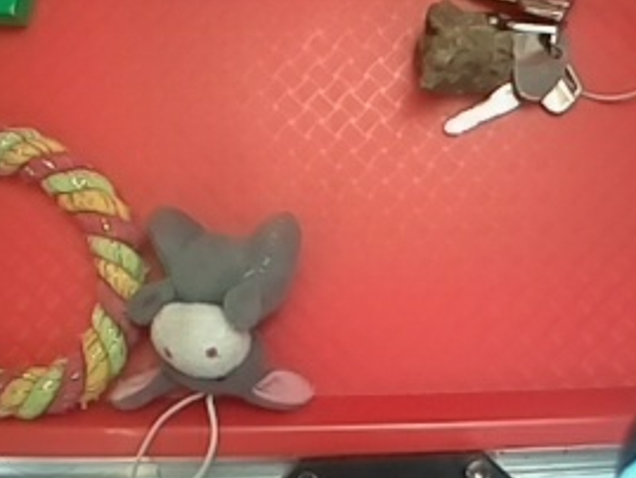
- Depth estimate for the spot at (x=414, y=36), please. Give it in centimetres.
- The spot at (x=414, y=36) sits about 29.4 centimetres away.
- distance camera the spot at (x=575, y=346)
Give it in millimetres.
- Around 287 millimetres.
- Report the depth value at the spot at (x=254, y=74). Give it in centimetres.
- The camera is 29.3 centimetres from the spot at (x=254, y=74).
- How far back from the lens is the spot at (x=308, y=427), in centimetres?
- Close to 27.3 centimetres.
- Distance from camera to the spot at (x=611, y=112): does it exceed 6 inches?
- yes
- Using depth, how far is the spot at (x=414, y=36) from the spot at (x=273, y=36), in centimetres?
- Roughly 5.4 centimetres in a straight line.
